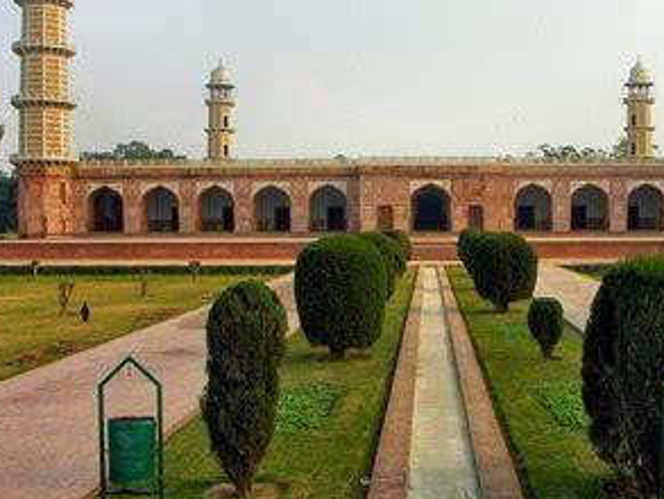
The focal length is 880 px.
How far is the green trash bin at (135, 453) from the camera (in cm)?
479.3
